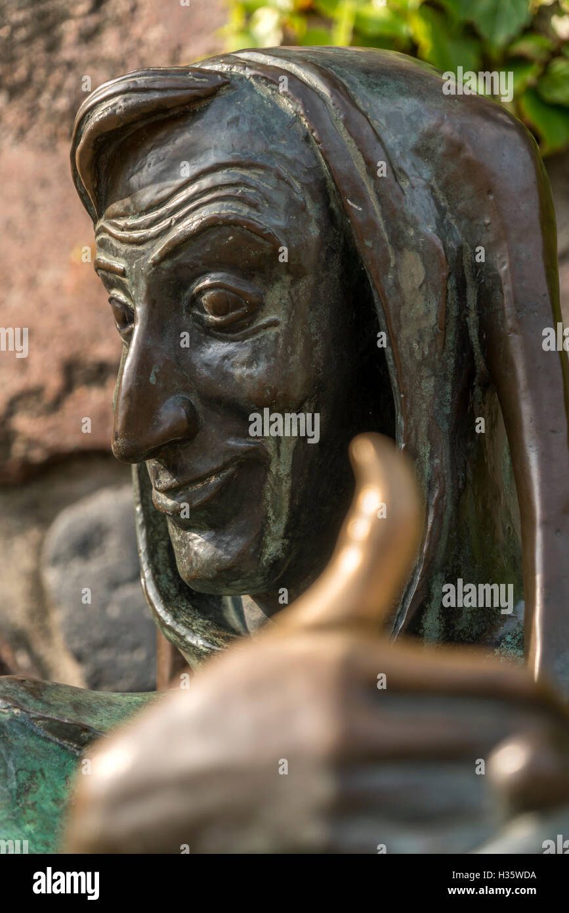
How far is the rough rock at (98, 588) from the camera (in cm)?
185.0
